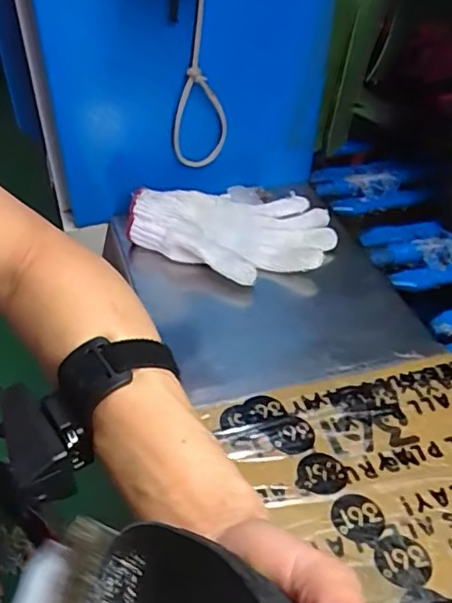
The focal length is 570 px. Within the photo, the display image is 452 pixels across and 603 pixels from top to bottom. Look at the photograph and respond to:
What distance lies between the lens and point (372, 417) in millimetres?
450

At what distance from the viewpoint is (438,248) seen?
654 mm

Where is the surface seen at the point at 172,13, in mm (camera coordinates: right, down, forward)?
(-50, -252, 517)

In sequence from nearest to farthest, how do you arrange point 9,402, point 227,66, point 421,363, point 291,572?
point 291,572
point 9,402
point 421,363
point 227,66

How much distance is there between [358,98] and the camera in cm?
76.9

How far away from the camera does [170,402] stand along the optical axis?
28.8cm

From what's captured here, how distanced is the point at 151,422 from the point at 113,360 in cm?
4.2

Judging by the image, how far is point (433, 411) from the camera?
1.498 ft

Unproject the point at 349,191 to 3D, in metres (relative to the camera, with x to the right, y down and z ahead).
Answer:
(0.148, -0.133, 0.741)

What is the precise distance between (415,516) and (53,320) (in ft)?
0.887

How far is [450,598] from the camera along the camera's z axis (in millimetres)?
355

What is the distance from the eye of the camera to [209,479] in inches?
10.26

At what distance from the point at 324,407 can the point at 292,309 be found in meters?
0.125

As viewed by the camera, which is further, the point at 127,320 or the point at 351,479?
the point at 351,479

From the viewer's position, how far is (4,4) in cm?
58.5

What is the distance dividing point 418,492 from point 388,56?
1.736 feet

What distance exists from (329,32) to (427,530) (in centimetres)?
50.1

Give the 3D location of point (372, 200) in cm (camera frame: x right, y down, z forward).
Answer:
(17.3, -12.1, 73.5)

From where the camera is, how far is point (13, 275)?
333 mm

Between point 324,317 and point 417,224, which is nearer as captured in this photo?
point 324,317

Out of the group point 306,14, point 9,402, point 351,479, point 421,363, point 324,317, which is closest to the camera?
point 9,402

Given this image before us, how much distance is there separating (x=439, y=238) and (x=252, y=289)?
23.3 cm

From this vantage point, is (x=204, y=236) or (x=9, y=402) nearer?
(x=9, y=402)
